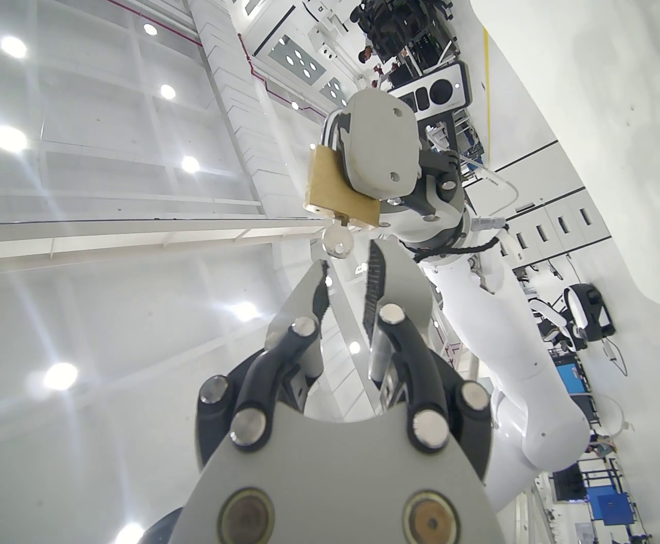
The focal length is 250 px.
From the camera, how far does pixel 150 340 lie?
95.26 inches

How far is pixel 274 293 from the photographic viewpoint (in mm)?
3744

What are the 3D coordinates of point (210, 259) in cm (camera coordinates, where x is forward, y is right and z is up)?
(317.1, -158.4, -0.6)

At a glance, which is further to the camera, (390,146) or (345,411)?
(345,411)

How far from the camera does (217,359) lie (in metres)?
2.847

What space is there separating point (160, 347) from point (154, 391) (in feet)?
1.357

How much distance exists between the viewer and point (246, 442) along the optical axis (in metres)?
0.064

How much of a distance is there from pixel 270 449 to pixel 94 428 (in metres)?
3.019

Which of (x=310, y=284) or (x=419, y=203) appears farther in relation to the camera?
(x=419, y=203)

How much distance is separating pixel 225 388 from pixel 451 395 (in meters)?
0.078

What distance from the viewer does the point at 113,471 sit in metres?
1.765

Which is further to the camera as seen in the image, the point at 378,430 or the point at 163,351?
the point at 163,351

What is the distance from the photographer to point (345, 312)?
170.58 inches

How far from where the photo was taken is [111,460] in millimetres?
1820

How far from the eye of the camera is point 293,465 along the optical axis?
0.060m

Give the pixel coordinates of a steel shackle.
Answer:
[331, 131]

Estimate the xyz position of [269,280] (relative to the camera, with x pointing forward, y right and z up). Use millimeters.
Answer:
(3746, -951, -320)

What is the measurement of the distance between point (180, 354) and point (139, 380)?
42.8 cm
